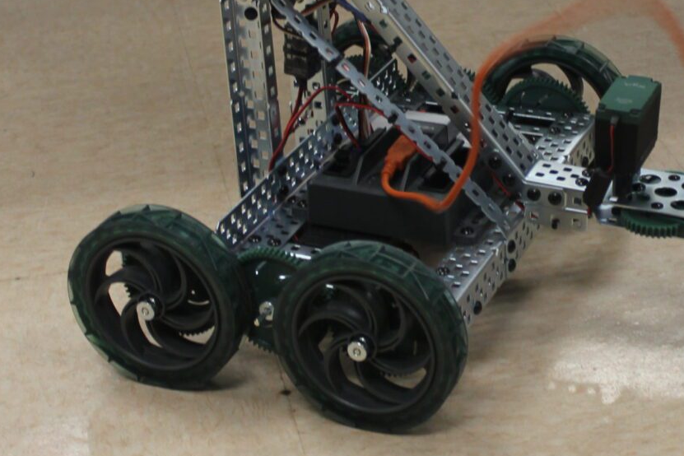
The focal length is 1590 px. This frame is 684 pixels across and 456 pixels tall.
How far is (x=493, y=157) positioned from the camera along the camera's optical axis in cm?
118

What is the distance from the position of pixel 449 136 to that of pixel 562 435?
0.24 m

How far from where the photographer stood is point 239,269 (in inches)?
43.9

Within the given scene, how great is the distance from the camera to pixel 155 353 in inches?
45.8

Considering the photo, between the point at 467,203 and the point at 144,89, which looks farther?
the point at 144,89

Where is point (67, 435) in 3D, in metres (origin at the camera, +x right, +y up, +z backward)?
(-0.19, -0.14, -1.14)

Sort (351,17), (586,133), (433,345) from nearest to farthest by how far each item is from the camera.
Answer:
1. (433,345)
2. (586,133)
3. (351,17)

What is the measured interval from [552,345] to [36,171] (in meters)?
0.55

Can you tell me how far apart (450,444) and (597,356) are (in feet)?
0.48

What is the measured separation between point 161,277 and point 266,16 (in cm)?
20

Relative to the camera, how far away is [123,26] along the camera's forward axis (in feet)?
5.79

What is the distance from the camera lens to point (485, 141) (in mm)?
1169

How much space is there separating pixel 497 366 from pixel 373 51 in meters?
0.32

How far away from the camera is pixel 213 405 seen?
3.77ft

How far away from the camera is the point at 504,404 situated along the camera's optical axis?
112 centimetres

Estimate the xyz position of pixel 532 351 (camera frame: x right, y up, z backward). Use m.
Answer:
(0.14, -0.09, -1.18)

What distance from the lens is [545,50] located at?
135 cm

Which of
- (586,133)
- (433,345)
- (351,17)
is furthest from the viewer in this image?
(351,17)

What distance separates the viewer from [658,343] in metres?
1.18

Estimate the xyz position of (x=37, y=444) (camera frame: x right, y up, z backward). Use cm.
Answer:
(-21, -15, -113)

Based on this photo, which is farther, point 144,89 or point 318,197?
point 144,89

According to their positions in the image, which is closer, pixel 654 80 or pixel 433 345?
pixel 433 345

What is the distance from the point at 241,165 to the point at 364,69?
15cm
